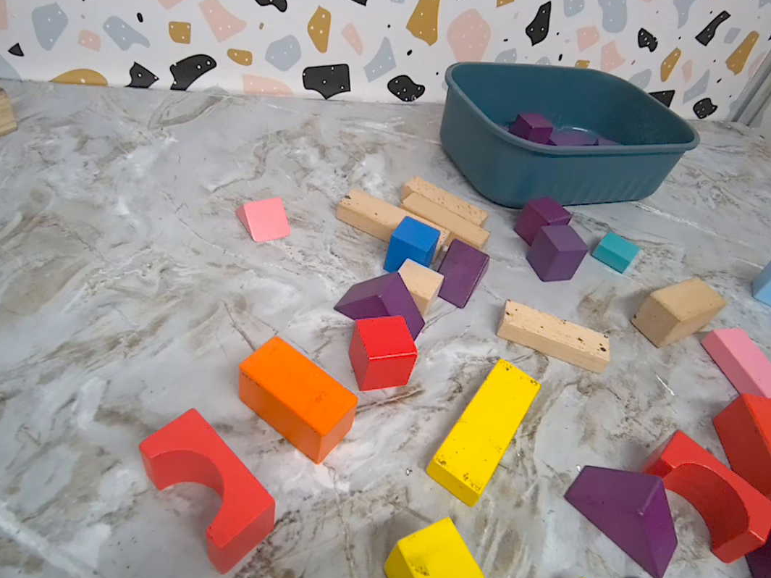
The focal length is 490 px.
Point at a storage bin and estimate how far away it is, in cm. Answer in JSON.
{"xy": [549, 174], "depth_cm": 42.5}
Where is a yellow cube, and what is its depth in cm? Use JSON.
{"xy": [431, 568], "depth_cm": 19.7}
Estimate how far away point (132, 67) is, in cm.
50.2
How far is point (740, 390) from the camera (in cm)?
34.3
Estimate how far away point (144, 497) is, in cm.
22.0
